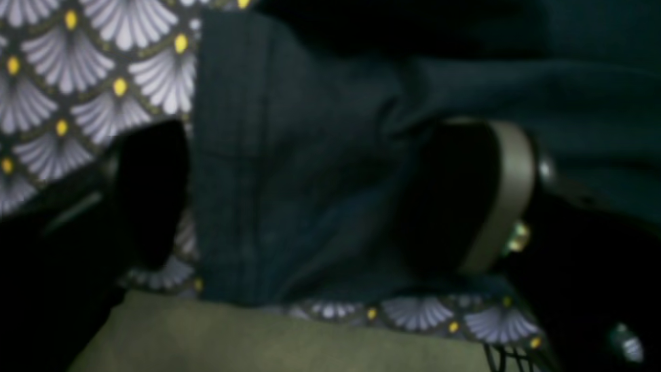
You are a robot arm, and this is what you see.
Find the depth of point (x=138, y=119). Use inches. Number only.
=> 5.4
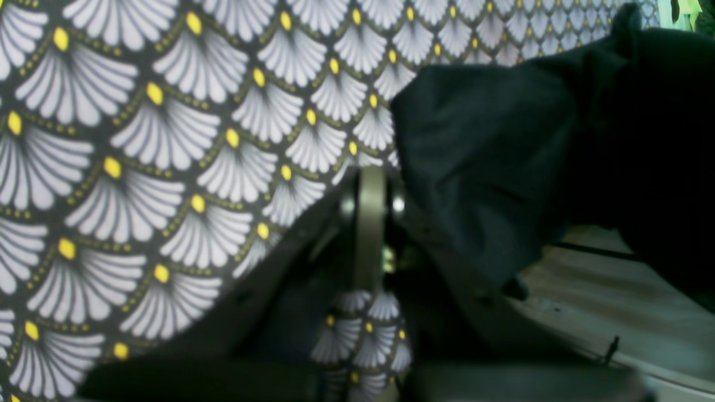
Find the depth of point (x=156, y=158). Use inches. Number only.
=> 4.1
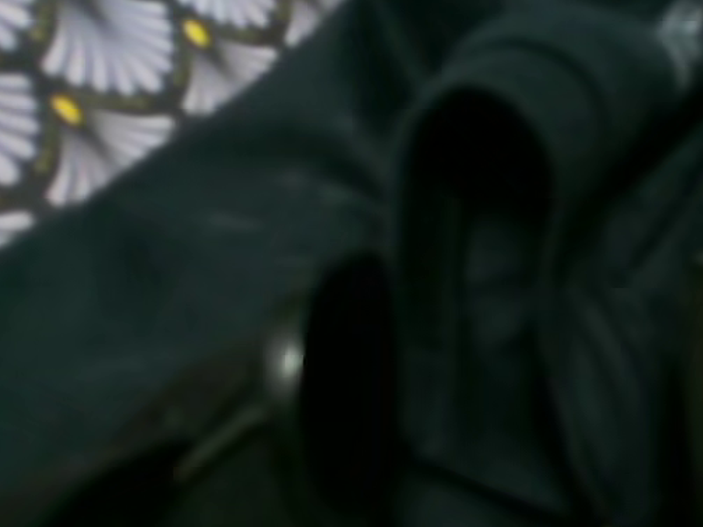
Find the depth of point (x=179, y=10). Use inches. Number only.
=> 7.8
